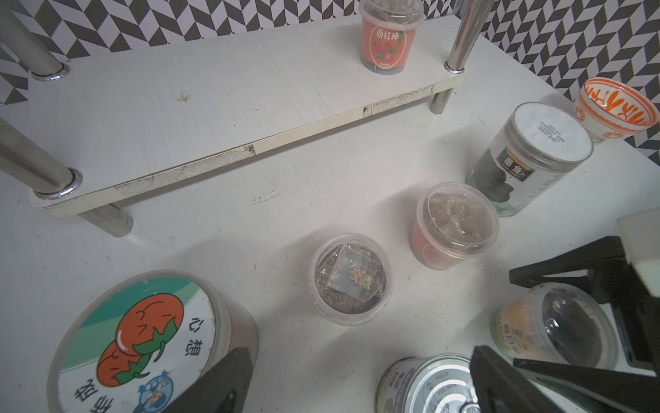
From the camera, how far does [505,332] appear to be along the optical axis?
0.218 m

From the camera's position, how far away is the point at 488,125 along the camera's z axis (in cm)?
39.4

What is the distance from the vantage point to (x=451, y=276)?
262mm

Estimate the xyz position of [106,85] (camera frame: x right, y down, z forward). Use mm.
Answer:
(-260, -135, 248)

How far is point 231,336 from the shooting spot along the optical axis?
0.148 m

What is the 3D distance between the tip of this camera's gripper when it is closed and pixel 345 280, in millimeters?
89

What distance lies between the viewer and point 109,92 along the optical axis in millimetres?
244

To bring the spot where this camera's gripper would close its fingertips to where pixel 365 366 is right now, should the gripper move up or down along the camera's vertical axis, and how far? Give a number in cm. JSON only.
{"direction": "down", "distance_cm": 7.4}

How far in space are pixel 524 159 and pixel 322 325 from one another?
26.0 centimetres

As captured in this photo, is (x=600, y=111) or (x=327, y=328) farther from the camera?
(x=600, y=111)

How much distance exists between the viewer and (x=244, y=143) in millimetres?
231

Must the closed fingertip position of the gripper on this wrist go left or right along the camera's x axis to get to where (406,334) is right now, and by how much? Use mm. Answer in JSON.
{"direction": "right", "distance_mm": 56}

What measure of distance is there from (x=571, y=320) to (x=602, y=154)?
0.372 meters

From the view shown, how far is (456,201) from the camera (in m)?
0.233

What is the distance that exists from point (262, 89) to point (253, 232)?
0.517ft

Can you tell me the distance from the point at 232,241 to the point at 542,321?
0.963 feet

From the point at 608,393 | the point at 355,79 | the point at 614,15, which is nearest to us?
the point at 608,393

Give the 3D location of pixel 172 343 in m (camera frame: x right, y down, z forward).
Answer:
(-0.102, 0.065, 0.132)

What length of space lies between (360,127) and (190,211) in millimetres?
254

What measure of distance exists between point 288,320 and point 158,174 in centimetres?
17.1

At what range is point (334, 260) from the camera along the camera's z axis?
0.191 meters

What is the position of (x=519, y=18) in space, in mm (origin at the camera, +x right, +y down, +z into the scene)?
(395, -446, 541)

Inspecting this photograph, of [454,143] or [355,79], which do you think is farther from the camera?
[454,143]

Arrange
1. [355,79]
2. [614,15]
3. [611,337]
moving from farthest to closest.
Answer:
[614,15] → [355,79] → [611,337]

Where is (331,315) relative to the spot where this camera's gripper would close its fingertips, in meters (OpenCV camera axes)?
(-0.014, 0.015, 0.076)

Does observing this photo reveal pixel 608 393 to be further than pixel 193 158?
No

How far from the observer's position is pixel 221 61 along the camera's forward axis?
287 mm
